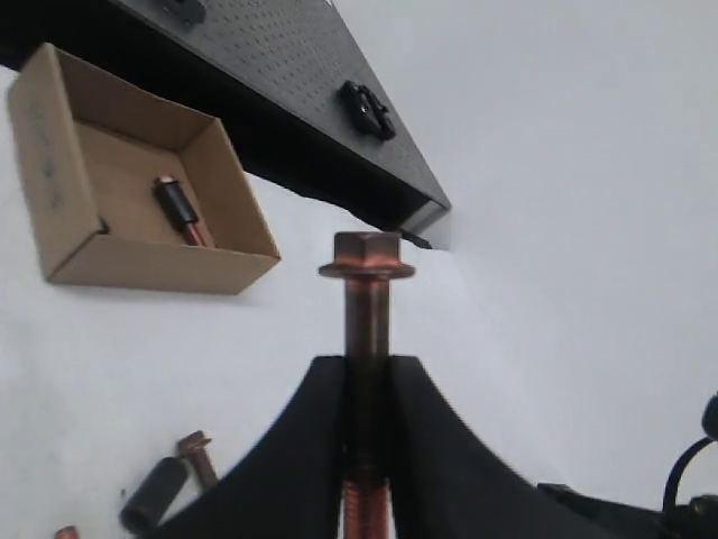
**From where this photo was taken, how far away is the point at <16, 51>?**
42.8 centimeters

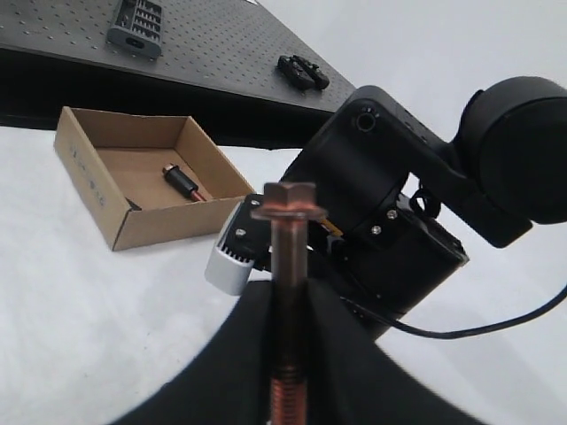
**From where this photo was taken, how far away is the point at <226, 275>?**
20.6 centimeters

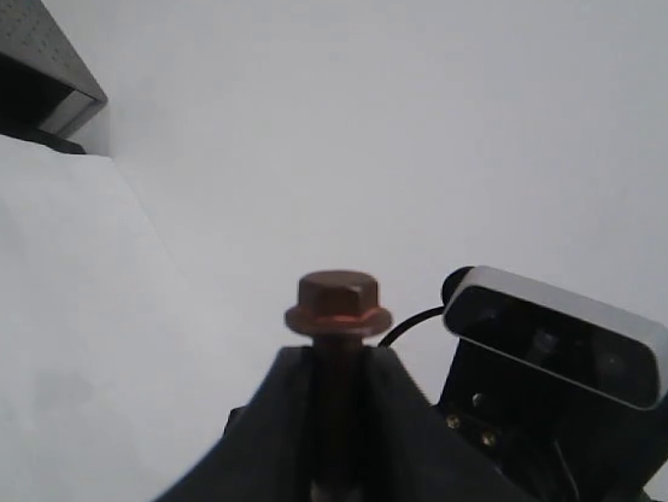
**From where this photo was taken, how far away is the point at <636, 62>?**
62.8 centimeters

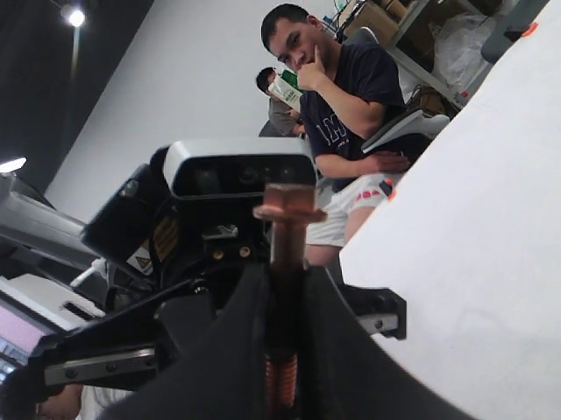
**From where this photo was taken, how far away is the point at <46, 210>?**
42.0 centimeters

